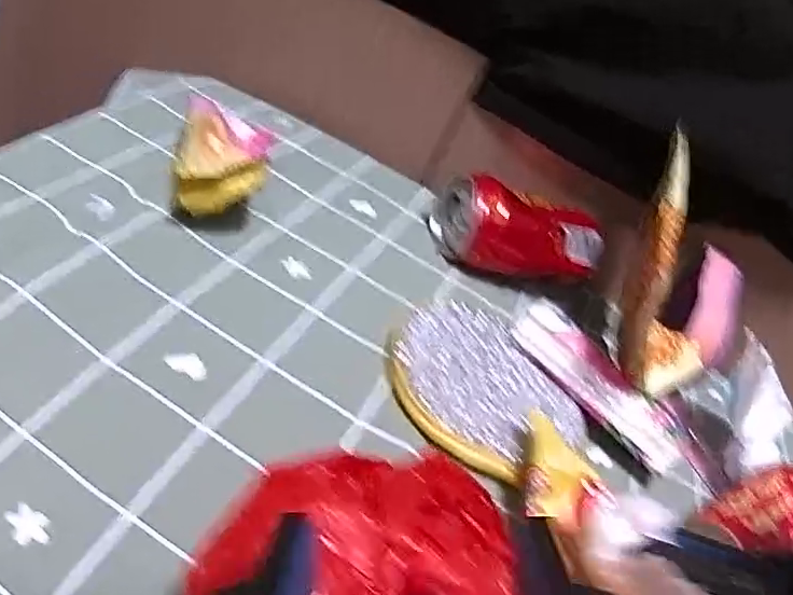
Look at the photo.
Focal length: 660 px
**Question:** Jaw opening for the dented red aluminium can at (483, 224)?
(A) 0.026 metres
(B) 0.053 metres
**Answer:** (B)

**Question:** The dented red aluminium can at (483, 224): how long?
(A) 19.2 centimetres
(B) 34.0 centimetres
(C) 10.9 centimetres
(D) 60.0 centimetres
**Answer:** (C)

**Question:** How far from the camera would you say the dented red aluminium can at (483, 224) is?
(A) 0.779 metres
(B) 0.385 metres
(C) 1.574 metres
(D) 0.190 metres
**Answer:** (B)

